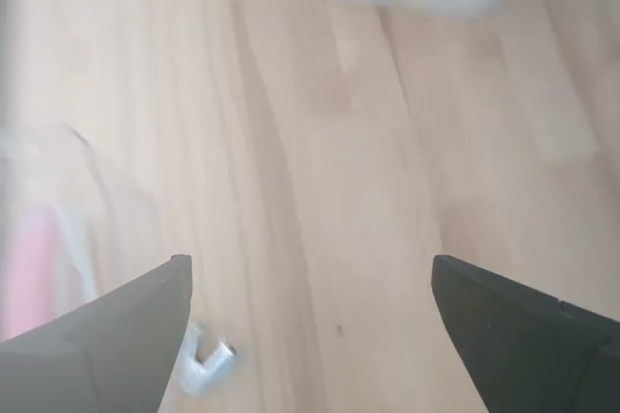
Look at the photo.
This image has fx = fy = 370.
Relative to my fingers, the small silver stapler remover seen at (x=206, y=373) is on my left.
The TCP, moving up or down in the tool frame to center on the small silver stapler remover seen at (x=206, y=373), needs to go 6.2 inches down.
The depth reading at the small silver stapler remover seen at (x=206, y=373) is 11.1 inches.
